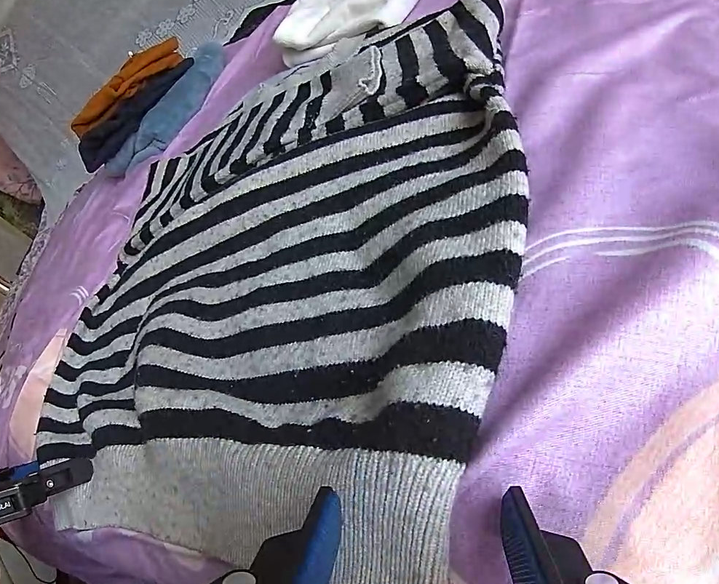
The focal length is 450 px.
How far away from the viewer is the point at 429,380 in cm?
12.8

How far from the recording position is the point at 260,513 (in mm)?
148

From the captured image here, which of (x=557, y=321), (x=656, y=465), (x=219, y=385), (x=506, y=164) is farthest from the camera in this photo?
(x=219, y=385)

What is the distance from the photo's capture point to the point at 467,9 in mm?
298

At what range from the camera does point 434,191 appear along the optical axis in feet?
0.640

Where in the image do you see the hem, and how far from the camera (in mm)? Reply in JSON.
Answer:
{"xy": [399, 531], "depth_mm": 112}

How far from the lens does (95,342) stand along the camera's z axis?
1.159ft

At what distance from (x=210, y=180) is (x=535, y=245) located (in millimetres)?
278

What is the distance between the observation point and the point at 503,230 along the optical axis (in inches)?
5.94

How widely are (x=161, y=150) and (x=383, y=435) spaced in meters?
0.672

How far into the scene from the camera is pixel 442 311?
14.1 cm

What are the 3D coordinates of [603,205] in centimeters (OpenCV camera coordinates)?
(8.9, -3.6, 14.9)

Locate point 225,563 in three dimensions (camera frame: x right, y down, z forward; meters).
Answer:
(-0.061, 0.110, 0.158)

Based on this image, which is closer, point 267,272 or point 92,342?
point 267,272

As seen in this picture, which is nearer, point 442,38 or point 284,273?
point 284,273

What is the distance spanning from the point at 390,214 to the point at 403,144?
60 millimetres

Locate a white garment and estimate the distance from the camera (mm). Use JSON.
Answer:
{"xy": [355, 7], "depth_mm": 435}

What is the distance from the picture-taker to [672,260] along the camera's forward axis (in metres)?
0.116

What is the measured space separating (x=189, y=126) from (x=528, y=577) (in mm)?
683
